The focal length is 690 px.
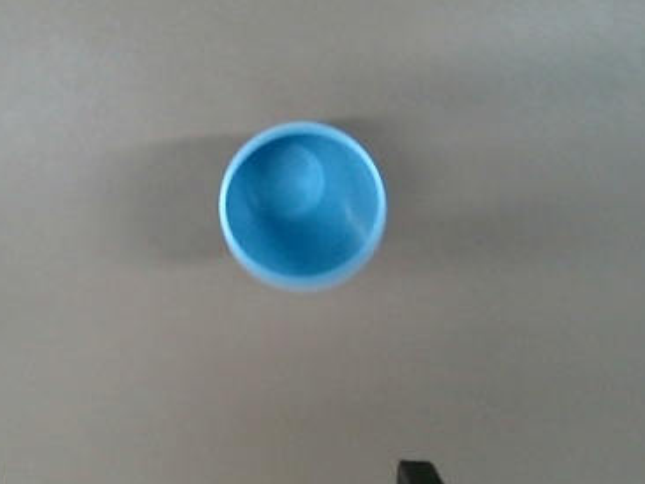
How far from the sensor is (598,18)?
0.42 metres

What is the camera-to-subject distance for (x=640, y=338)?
470mm

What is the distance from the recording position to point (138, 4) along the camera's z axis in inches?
15.07

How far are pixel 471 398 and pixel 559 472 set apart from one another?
0.278 ft

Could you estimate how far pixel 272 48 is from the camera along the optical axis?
0.40 meters

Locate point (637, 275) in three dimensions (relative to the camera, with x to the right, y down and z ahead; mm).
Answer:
(199, 21, 461)

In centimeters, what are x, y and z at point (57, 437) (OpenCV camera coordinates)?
(-17.4, 12.9, 42.9)

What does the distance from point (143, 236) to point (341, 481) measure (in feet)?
0.69

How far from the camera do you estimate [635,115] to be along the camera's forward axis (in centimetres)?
43.8

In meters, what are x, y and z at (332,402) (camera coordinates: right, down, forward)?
(0.005, 0.105, 0.450)

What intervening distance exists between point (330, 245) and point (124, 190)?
5.18 inches

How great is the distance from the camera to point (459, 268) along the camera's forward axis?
443 millimetres

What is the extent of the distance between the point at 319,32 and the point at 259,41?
0.04 meters

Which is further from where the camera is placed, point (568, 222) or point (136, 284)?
point (568, 222)

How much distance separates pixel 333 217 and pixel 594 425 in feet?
0.77

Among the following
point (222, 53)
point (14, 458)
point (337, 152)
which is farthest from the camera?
point (14, 458)

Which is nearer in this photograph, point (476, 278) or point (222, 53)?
point (222, 53)

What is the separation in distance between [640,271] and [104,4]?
0.37m

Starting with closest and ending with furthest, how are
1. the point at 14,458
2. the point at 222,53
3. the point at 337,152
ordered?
the point at 337,152, the point at 222,53, the point at 14,458

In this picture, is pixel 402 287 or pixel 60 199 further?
pixel 402 287

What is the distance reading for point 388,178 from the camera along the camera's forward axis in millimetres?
426

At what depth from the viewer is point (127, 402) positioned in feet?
1.41

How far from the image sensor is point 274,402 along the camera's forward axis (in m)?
0.45
